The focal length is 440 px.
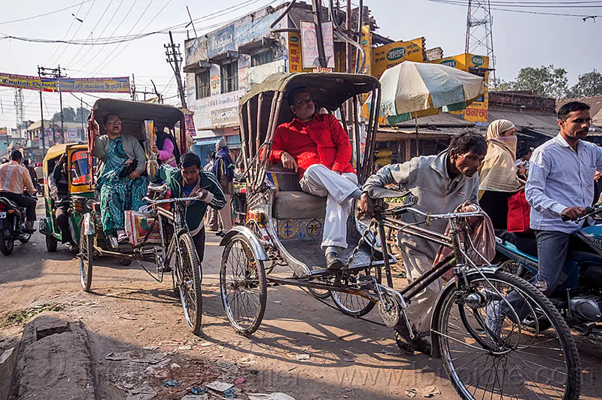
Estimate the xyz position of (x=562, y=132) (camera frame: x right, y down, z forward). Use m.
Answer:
(2.09, -0.54, 3.56)

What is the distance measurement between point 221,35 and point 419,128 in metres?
10.6

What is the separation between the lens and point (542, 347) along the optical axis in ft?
10.9

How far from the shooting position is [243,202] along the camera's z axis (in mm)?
7336

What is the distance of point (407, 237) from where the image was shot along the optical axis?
345cm

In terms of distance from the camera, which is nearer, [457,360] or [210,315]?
[457,360]

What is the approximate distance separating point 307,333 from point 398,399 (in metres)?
1.32

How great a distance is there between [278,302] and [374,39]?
14383mm

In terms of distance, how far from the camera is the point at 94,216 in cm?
570

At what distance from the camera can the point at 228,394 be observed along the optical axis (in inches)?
116

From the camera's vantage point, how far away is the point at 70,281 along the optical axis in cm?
594

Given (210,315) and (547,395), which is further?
(210,315)

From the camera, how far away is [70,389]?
2721 millimetres

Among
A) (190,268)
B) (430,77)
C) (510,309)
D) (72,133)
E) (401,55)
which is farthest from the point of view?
(72,133)

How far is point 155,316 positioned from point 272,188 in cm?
180

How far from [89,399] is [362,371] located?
185 cm

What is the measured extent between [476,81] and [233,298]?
19.7ft

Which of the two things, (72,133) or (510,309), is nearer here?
(510,309)

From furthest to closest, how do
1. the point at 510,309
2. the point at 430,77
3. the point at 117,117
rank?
1. the point at 430,77
2. the point at 117,117
3. the point at 510,309

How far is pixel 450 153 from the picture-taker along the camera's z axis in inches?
128

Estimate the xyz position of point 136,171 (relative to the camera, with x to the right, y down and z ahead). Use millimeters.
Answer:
(-2047, -353, 5535)

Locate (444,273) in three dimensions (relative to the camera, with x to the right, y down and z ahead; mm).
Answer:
(973, 499, 3018)

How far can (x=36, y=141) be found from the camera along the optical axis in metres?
55.0
